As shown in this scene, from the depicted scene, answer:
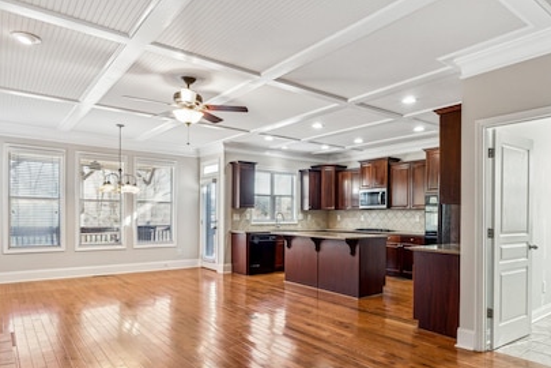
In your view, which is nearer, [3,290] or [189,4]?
[189,4]

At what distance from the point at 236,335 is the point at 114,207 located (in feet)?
18.2

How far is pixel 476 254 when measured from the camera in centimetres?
339

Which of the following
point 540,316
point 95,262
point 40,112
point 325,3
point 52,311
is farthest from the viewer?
point 95,262

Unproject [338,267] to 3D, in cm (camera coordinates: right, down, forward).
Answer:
(104, 138, 610)

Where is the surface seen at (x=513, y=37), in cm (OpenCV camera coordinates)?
(201, -123, 309)

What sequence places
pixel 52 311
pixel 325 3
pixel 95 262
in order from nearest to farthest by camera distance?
1. pixel 325 3
2. pixel 52 311
3. pixel 95 262

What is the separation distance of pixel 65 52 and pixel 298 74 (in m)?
2.29

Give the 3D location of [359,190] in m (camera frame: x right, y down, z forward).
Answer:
(2.07, 0.16, 9.05)

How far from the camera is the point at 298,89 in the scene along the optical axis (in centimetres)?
477

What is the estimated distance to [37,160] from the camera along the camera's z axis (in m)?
7.99

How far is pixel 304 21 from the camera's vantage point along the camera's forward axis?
10.5ft

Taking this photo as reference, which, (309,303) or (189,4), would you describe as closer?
(189,4)

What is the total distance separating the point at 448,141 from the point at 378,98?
4.22ft

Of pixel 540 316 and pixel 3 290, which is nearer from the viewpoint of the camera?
pixel 540 316

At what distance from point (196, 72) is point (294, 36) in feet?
4.74

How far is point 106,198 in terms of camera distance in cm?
857

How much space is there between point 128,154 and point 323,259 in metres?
4.93

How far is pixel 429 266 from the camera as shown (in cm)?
402

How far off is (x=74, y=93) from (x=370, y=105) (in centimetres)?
399

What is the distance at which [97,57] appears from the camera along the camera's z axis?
4.25 meters

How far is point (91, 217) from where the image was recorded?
27.6 ft

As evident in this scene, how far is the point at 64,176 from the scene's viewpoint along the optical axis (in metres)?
8.16
